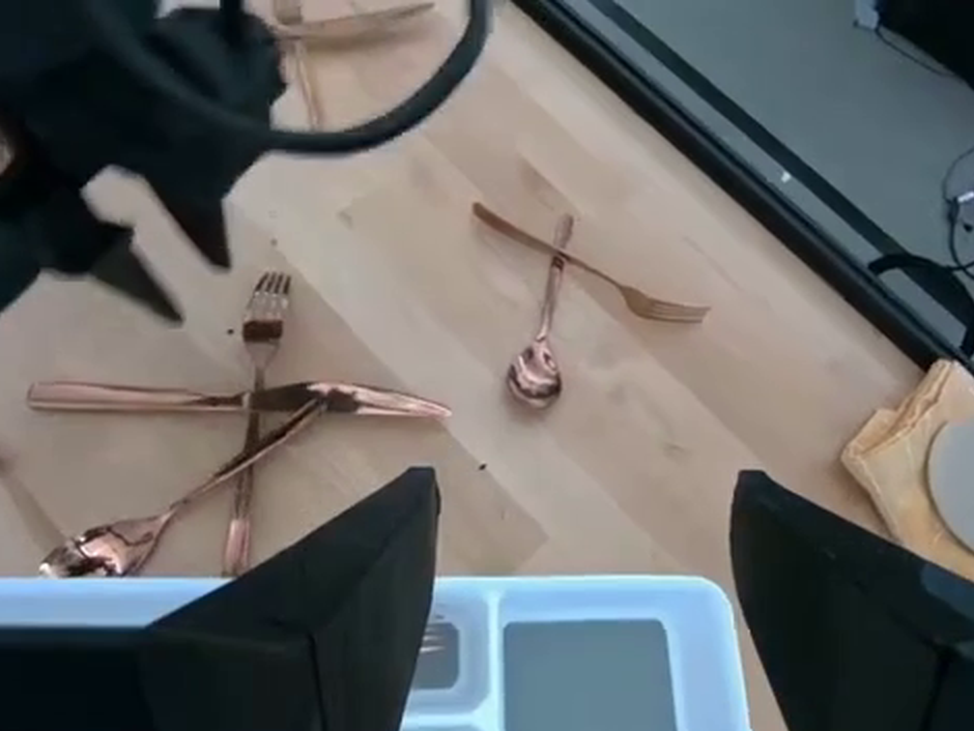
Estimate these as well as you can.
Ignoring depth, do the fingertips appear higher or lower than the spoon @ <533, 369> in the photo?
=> In the photo, the fingertips appear lower than the spoon @ <533, 369>.
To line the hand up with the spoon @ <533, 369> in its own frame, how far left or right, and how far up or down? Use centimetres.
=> You'd move 0.2 cm to the left and 9.0 cm down.
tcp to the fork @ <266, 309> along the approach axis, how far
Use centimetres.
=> Roughly 30.5 cm ahead of the tips.
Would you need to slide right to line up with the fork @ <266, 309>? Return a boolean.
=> false
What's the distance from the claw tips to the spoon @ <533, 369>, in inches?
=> 12.5 in, roughly.
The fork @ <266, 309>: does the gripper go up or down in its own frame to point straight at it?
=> In gripper coordinates, pointing straight at the fork @ <266, 309> requires the gripper to move down.
